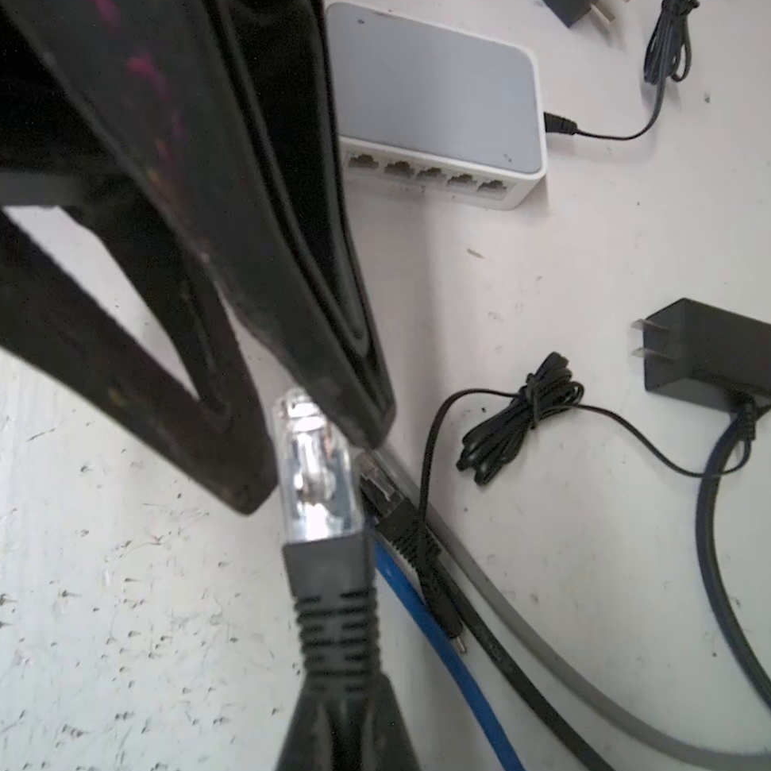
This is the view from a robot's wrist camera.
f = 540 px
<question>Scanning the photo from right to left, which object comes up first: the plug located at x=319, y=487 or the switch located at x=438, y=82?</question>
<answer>the switch</answer>
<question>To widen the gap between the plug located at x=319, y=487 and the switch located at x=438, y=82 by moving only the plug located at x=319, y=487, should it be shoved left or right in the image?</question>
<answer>left</answer>
